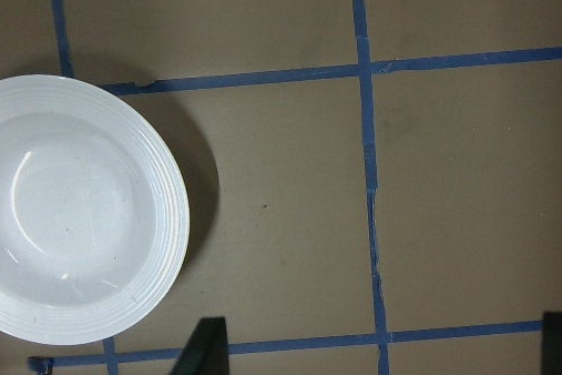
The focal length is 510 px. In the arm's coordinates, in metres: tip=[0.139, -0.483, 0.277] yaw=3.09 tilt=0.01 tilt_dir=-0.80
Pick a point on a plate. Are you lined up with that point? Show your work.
Plate: at (88, 218)
Going straight down, the gripper lands at: (359, 179)
Gap right in the image ≈ -0.233 m
Gap up in the image ≈ -0.029 m
Image right, in the arm's axes = (cos(yaw), sin(yaw)) = (cos(3.09), sin(3.09)) = (-0.999, 0.052)
Image up, in the arm's axes = (-sin(yaw), cos(yaw)) = (-0.052, -0.999)
Move = gap right × image right + gap up × image up = -0.233 × (-0.999, 0.052) + (-0.029) × (-0.052, -0.999) = (0.234, 0.017) m
Goal = tip + move = (0.139, -0.483) + (0.234, 0.017) = (0.373, -0.466) m
Length of the move = √(0.234² + 0.017²) = 0.235 m
Lined up (within 0.02 m)? 0.235 ≥ 0.02, so no
